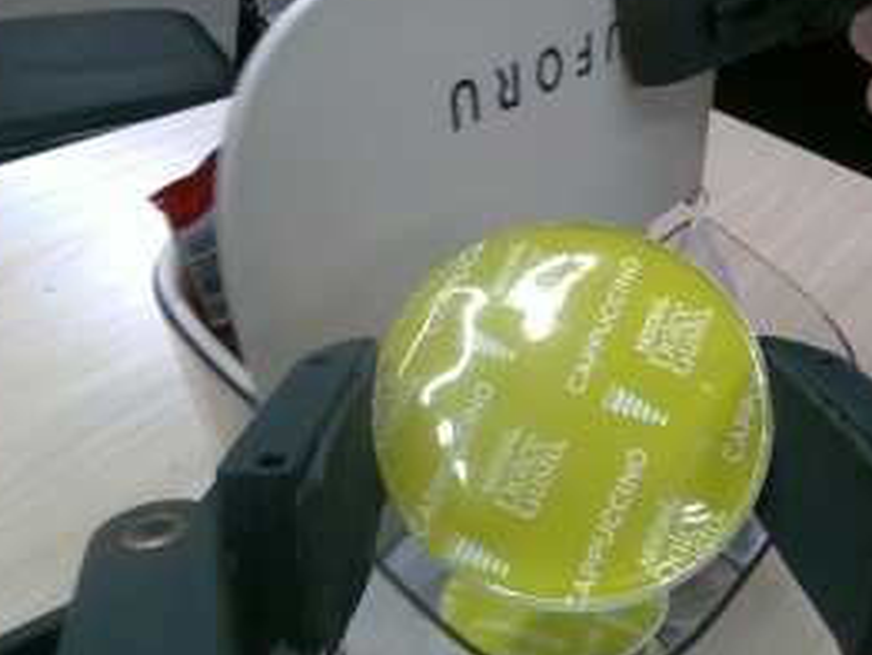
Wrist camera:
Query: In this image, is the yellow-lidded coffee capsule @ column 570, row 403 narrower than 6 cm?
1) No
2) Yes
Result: 2)
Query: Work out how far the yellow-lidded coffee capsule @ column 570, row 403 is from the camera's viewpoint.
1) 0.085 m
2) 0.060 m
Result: 1)
